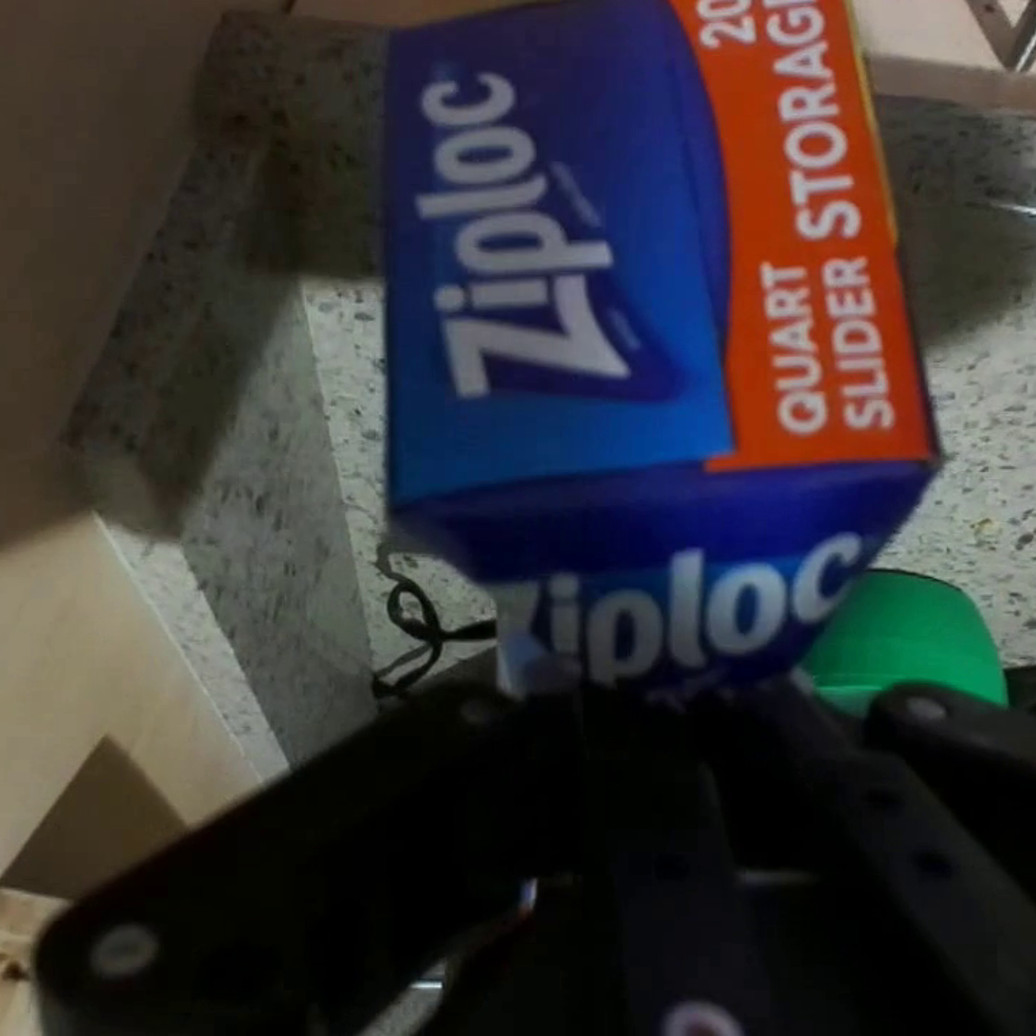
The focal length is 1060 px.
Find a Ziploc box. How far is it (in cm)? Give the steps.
Pixel: (668, 451)
Endpoints: (389, 349), (913, 340)
Apparent size = √((913 - 389)² + (349 - 340)²) = 524 px
Real size ≈ 4.8 cm
Distance from the camera = focal length · real size / apparent size = 1060 · 4.8 / 524 = 9.7 cm
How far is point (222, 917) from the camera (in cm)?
8.9
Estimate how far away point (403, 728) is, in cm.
11.7
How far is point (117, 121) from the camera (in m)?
0.23
